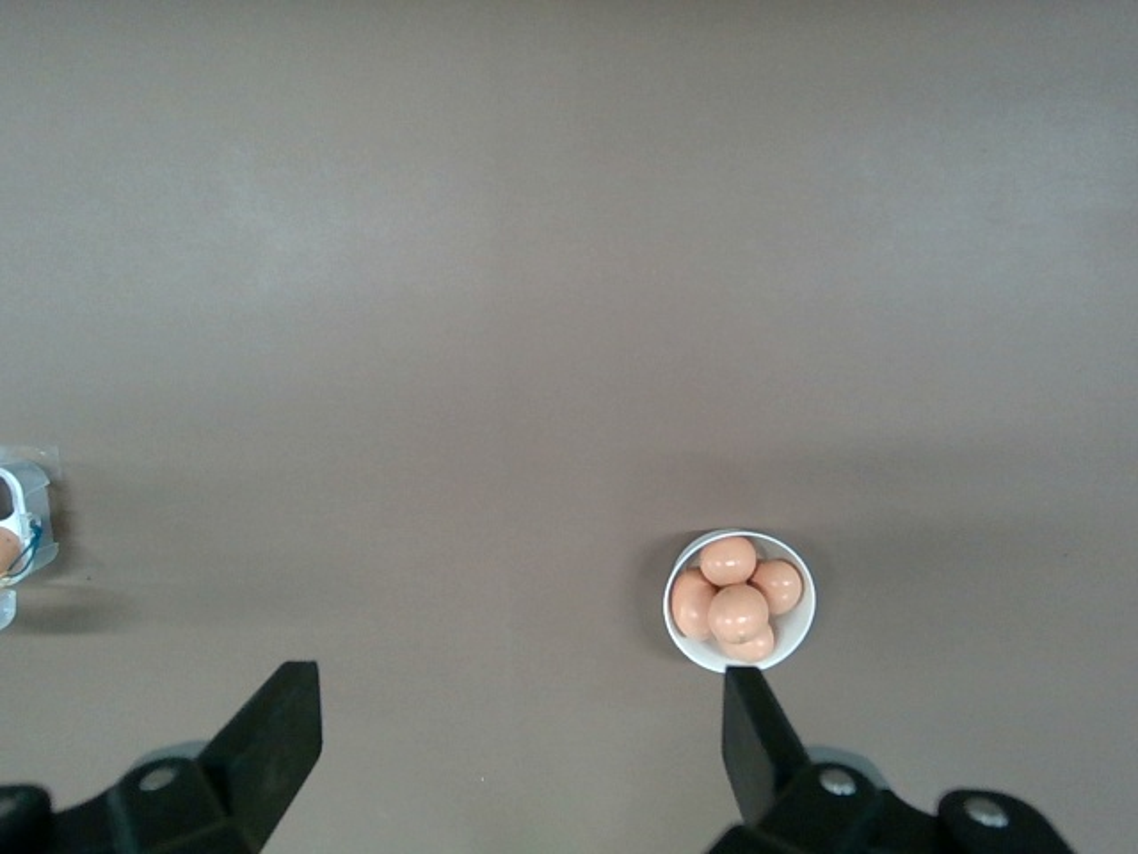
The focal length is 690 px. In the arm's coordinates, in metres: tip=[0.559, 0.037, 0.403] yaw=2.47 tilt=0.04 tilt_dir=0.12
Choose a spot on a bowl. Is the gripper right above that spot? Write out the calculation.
Bowl: pixel (792, 627)
Where the gripper would land: (568, 432)
Offset right in the picture ≈ 0.175 m
Offset up in the picture ≈ -0.151 m
Picture right, in the arm's axes = (cos(yaw), sin(yaw)) = (cos(2.47), sin(2.47)) = (-0.783, 0.622)
Picture up, in the arm's axes = (-sin(yaw), cos(yaw)) = (-0.622, -0.783)
Move = offset right · picture right + offset up · picture up = 0.175 · (-0.783, 0.622) + (-0.151) · (-0.622, -0.783) = (-0.043, 0.227) m
New position = tip + move = (0.559, 0.037) + (-0.043, 0.227) = (0.516, 0.264) m
Length of the move = √((-0.043)² + 0.227²) = 0.231 m
Lined up (within 0.02 m)? 0.231 ≥ 0.02, so no
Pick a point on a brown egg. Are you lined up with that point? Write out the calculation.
Brown egg: pixel (737, 614)
Where the gripper would land: (568, 432)
Offset right in the picture ≈ 0.124 m
Offset up in the picture ≈ -0.127 m
Picture right, in the arm's axes = (cos(yaw), sin(yaw)) = (cos(2.47), sin(2.47)) = (-0.783, 0.622)
Picture up, in the arm's axes = (-sin(yaw), cos(yaw)) = (-0.622, -0.783)
Move = offset right · picture right + offset up · picture up = 0.124 · (-0.783, 0.622) + (-0.127) · (-0.622, -0.783) = (-0.018, 0.177) m
New position = tip + move = (0.559, 0.037) + (-0.018, 0.177) = (0.541, 0.214) m
Length of the move = √((-0.018)² + 0.177²) = 0.178 m
Lined up (within 0.02 m)? 0.178 ≥ 0.02, so no
